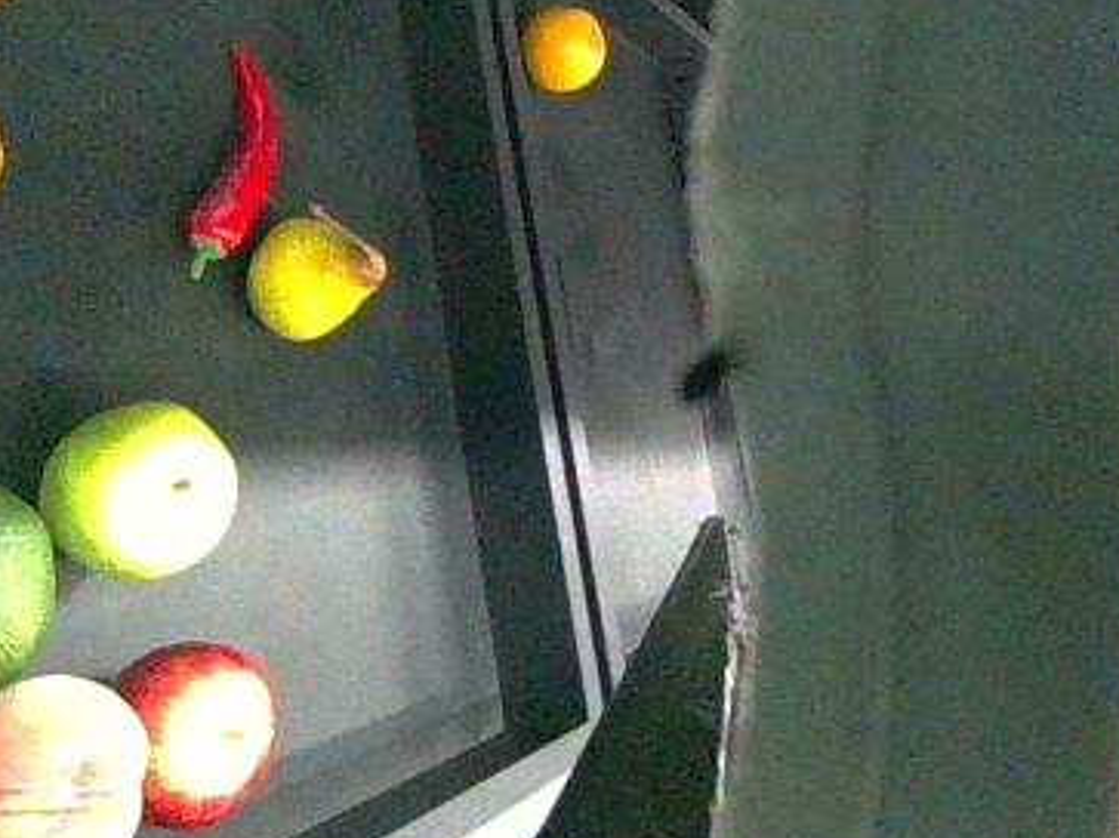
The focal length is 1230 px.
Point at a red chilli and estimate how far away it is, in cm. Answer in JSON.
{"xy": [241, 186], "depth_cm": 67.9}
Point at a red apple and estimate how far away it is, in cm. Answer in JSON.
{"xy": [201, 694], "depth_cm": 52.7}
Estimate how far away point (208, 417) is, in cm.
64.5
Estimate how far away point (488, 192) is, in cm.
87.8
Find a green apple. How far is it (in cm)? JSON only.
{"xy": [140, 488], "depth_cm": 52.5}
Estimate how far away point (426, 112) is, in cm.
90.0
